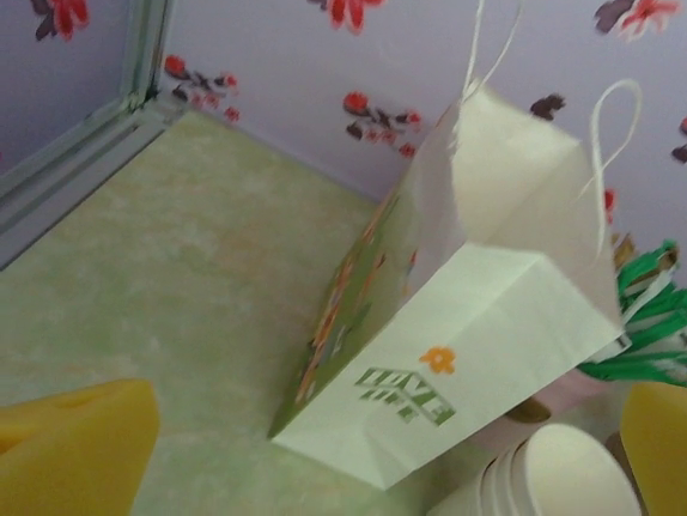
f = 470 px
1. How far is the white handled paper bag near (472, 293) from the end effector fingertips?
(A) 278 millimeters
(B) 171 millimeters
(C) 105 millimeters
(B) 171 millimeters
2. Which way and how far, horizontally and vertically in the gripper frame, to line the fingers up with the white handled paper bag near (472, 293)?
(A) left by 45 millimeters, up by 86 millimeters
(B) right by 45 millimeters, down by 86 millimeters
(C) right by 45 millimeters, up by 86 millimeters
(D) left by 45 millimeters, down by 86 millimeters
(B) right by 45 millimeters, down by 86 millimeters
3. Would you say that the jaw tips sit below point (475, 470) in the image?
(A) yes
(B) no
(B) no
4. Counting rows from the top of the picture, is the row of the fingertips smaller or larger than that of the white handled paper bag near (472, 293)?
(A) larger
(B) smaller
(A) larger
